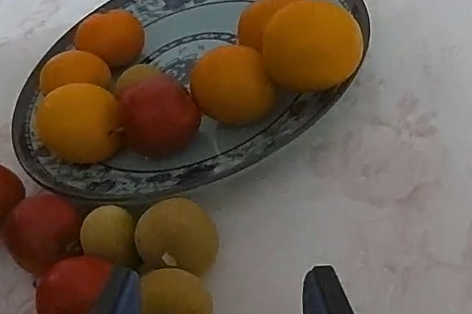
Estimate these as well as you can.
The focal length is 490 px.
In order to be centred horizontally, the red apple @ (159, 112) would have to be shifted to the right.
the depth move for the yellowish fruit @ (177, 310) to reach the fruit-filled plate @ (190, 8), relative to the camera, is farther
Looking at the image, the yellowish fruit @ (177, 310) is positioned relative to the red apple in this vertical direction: down.
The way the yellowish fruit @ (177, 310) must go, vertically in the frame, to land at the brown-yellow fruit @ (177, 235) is up.
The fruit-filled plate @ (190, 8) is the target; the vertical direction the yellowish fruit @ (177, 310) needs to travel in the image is up.
